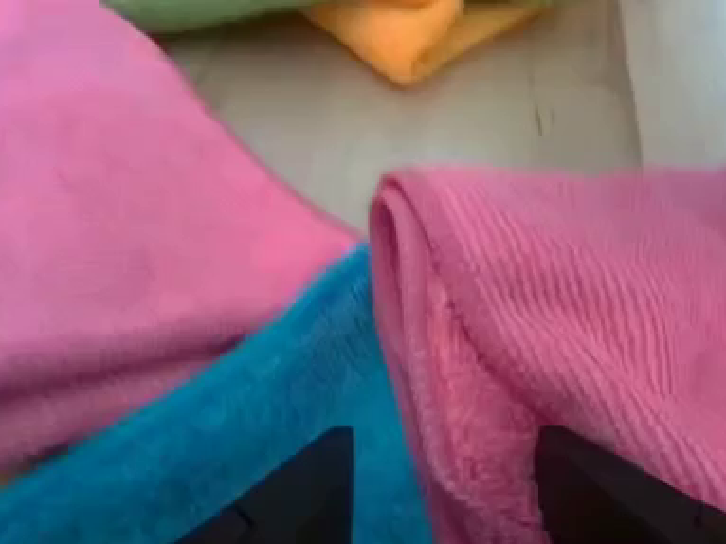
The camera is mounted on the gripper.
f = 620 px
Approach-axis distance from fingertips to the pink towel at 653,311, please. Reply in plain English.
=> Around 0.011 m to go.
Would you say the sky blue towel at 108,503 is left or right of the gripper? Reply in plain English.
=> The sky blue towel at 108,503? left.
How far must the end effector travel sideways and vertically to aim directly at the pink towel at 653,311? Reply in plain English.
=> Approximately 0.036 m to the right and 0.022 m up.
